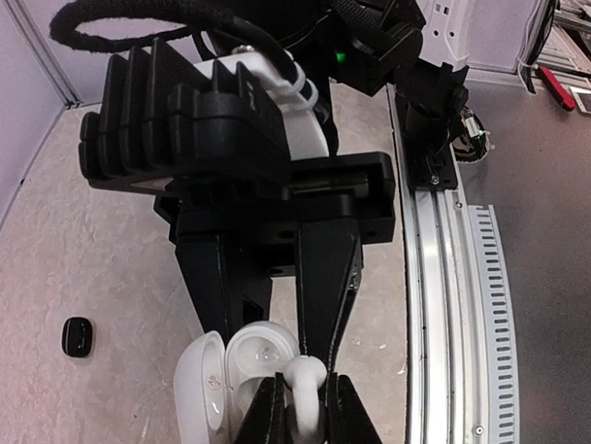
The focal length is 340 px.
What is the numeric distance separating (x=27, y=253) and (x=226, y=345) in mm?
548

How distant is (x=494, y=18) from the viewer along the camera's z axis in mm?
472

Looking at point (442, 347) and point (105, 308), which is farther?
point (105, 308)

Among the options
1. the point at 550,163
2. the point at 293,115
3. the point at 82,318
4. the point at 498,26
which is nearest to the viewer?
the point at 293,115

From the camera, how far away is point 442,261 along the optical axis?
0.383 metres

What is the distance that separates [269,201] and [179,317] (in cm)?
31.5

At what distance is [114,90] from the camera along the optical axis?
5.2 centimetres

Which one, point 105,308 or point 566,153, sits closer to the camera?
point 105,308

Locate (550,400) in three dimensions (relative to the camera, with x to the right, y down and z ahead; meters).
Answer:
(0.288, 0.203, 0.275)

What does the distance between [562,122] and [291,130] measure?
62.1cm

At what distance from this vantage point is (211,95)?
53mm

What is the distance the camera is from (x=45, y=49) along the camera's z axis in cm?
56.1

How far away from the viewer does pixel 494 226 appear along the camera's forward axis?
0.394 meters

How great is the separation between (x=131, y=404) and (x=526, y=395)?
1.471 ft

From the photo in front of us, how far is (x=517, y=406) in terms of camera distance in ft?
0.922

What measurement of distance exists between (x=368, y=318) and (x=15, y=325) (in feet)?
1.697

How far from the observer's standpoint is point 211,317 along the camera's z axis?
0.380 feet

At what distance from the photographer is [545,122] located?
476 millimetres

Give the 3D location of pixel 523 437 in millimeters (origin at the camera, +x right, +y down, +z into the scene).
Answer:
(246, 234, 261)

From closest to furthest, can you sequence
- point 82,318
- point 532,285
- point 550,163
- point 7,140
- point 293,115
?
point 293,115 < point 532,285 < point 82,318 < point 550,163 < point 7,140

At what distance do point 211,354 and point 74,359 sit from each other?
40.0cm

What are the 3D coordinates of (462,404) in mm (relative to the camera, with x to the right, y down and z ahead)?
(174, 192, 295)

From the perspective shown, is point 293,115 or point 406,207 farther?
point 406,207
